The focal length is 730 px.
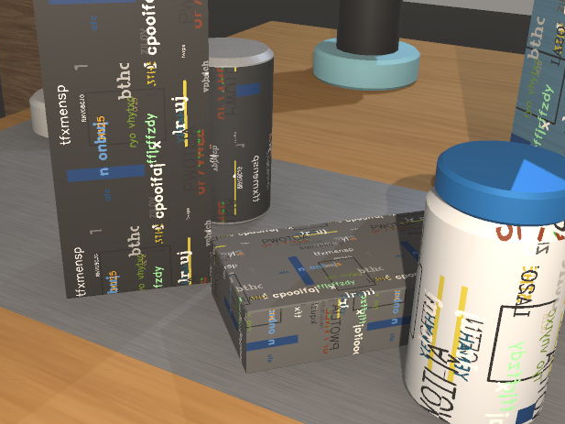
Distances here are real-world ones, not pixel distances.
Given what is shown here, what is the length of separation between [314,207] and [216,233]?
0.08 m

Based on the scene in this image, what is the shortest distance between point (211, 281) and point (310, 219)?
122mm

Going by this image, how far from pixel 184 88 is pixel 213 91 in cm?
8.0

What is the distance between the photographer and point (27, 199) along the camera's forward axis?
547mm

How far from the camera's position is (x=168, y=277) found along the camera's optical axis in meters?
0.44

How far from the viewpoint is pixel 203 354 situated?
0.39 meters

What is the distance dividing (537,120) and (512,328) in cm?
15.4

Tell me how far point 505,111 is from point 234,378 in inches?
20.18

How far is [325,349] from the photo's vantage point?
38.2 cm

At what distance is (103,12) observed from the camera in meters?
0.36

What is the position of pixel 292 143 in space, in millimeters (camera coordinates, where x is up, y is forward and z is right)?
(63, 669, 9)

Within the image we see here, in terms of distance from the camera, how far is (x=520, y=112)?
0.43 meters

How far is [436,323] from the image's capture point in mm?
326

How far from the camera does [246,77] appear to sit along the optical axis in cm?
46.9

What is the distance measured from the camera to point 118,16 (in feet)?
1.20

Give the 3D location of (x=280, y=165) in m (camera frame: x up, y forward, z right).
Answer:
(0.040, 0.621, -0.002)

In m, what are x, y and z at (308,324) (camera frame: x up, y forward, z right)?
(-0.057, 0.372, 0.013)
